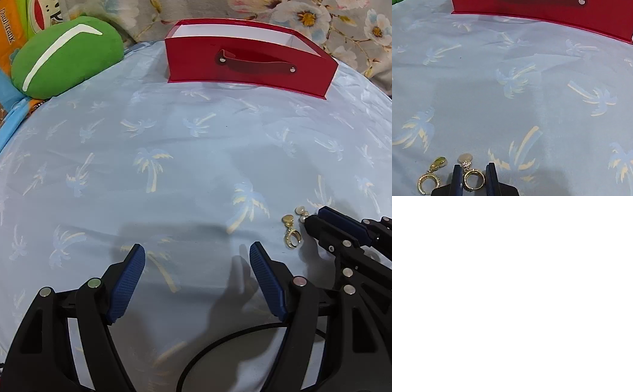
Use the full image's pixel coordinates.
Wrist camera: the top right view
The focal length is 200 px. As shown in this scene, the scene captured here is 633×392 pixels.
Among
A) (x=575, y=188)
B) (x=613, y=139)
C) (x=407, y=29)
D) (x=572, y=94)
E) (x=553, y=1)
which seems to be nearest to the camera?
(x=575, y=188)

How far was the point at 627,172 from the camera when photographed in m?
0.12

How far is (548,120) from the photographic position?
15.8 centimetres

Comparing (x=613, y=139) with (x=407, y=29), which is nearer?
(x=613, y=139)

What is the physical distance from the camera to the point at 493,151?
135mm

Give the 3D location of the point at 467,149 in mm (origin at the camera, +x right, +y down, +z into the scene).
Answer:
(-32, 36, 135)

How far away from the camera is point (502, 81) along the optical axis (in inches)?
7.52

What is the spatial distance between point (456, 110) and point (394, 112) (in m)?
0.06

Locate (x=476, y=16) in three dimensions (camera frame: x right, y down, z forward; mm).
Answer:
(-57, -143, 321)

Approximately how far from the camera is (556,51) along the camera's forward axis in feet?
0.77

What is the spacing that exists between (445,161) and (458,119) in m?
0.04

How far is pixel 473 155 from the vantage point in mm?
132

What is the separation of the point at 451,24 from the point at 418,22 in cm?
7.5

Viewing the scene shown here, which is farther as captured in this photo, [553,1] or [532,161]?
[553,1]

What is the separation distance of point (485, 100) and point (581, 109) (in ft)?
0.28

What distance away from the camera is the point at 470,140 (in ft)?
0.46

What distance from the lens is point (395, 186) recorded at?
109mm
